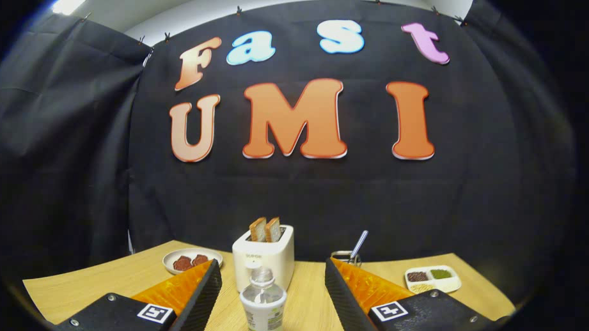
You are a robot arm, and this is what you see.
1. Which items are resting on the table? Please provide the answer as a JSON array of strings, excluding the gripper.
["toaster with bread slices", "plate with reddish-brown food", "clear bottle-like container", "divided dish", "utensil with a light-coloured handle"]
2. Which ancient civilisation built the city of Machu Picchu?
The Inca civilisation.
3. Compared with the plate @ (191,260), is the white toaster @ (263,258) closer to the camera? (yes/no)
Yes.
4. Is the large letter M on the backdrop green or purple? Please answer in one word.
Orange.
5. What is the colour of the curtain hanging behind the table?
The curtain is black.
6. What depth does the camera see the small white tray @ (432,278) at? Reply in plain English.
The distance from the camera to the small white tray @ (432,278) is 35.6 cm.
